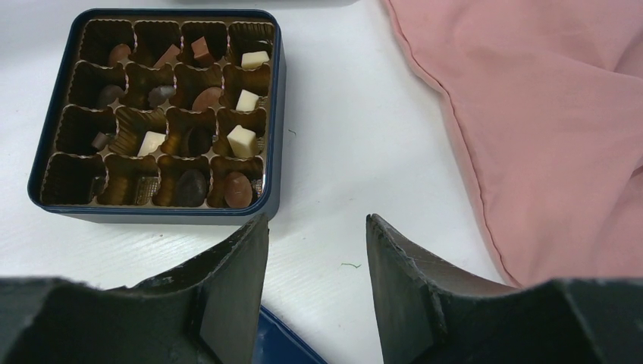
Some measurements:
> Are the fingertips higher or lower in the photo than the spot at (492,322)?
The fingertips are higher in the photo.
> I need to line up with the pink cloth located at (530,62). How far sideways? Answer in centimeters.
19.6 centimeters to the right, approximately.
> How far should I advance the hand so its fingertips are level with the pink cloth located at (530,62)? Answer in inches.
The pink cloth located at (530,62) is 7.7 inches ahead.
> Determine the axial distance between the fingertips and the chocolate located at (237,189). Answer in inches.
About 3.6 inches along the axis.
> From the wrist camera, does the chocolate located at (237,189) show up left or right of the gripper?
Left, no doubt.
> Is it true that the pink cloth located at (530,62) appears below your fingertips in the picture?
No.
